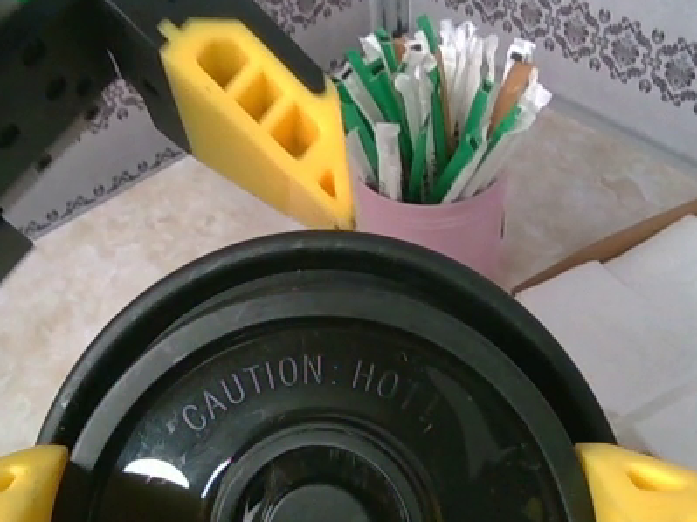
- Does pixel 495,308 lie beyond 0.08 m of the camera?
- Yes
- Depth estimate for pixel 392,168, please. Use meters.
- 0.424 m
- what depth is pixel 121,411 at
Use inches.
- 3.5 in
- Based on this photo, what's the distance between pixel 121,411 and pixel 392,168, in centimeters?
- 34.9 cm
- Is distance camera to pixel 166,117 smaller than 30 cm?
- Yes
